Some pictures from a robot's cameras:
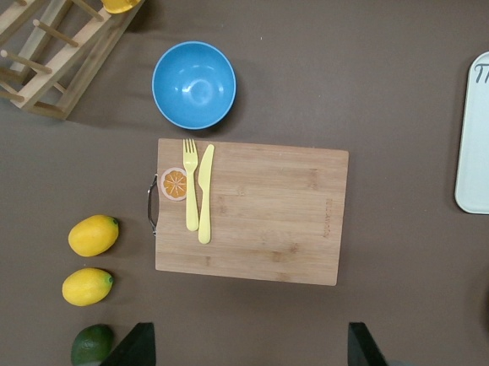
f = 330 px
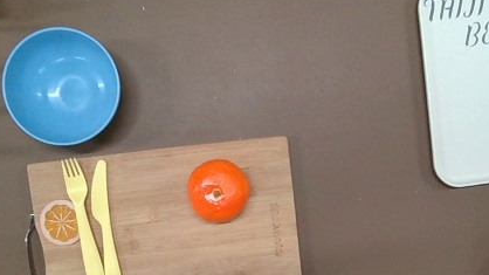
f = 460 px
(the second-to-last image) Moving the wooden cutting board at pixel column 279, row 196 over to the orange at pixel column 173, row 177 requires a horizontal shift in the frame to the left.
